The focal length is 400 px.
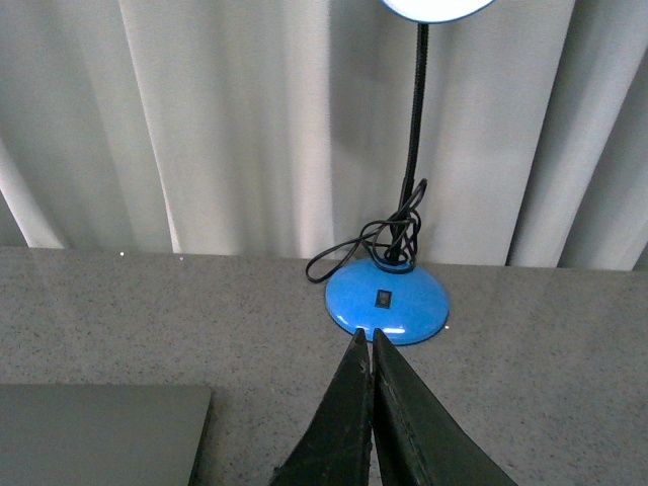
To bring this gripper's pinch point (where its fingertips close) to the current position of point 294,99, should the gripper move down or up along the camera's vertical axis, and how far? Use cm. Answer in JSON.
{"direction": "up", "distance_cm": 17.9}

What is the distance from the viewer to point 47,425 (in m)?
0.314

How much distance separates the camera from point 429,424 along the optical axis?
6.8 centimetres

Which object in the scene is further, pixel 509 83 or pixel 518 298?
pixel 518 298

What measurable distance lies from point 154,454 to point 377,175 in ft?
1.209

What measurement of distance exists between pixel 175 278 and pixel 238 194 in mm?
128

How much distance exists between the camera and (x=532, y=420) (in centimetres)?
33.9

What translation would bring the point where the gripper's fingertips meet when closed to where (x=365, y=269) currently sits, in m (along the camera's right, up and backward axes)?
(0.039, -0.003, -0.365)

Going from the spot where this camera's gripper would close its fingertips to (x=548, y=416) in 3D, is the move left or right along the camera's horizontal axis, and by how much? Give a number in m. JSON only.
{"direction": "right", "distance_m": 0.184}

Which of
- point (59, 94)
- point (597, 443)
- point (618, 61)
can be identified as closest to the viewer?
point (597, 443)

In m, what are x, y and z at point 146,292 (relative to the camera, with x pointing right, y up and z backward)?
(-0.207, -0.051, -0.466)

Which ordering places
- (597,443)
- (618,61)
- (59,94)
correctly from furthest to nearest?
(59,94) > (618,61) > (597,443)

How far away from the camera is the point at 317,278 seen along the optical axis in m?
0.489

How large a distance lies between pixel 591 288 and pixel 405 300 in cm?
25.9

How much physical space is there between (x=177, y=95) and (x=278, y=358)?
28.6cm

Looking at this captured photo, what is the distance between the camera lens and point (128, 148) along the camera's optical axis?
0.506 m

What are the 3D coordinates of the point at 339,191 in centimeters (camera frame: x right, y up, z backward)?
(1.8, 6.6, -47.7)

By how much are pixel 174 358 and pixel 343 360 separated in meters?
0.344

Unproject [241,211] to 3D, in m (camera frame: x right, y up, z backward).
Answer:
(-0.106, 0.047, -0.515)

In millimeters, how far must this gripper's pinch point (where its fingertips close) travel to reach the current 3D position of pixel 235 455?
259

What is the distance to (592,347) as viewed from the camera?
1.353 feet

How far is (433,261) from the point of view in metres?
0.538

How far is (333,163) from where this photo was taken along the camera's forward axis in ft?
1.476

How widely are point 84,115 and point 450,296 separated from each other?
48.7cm

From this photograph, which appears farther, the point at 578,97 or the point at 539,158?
the point at 539,158

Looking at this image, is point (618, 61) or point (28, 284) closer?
point (618, 61)

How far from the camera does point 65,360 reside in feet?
1.241
